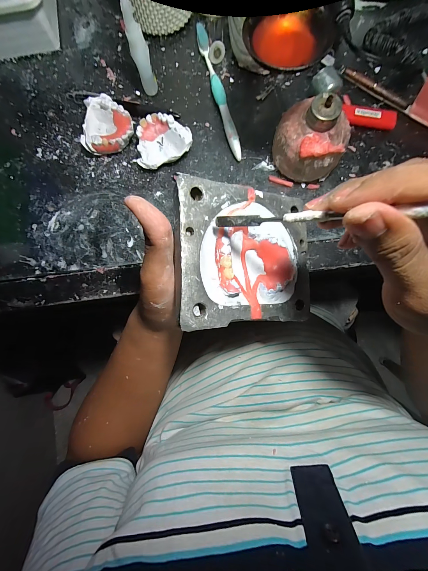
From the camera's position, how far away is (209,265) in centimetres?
19.2

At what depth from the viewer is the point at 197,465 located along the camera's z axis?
0.201m

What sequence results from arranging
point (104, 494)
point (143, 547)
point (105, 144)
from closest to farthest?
point (143, 547) → point (104, 494) → point (105, 144)

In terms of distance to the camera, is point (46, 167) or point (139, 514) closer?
point (139, 514)

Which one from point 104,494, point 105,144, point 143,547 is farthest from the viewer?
point 105,144

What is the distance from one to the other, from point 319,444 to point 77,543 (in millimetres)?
222

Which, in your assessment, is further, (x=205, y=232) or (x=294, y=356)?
(x=294, y=356)

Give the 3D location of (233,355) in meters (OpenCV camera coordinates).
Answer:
(0.023, 0.083, 0.287)

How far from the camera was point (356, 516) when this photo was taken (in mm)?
159

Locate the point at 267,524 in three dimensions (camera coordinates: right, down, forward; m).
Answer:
(0.036, 0.161, 0.162)

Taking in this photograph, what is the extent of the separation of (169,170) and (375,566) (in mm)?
367

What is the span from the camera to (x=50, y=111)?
0.306 meters

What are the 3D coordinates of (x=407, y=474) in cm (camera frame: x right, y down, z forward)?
(14.0, 13.7, 17.4)

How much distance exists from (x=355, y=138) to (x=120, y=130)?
0.285 metres

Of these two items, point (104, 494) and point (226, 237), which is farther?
point (104, 494)

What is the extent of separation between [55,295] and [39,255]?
51 millimetres

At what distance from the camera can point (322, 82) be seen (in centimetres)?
27.4

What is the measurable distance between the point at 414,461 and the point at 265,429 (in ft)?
0.376

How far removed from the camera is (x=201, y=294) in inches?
7.06

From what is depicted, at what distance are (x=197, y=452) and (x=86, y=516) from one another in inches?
4.88

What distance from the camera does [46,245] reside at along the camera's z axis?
0.283m

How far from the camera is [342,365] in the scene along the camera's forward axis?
0.286 meters

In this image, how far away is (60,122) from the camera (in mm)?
303
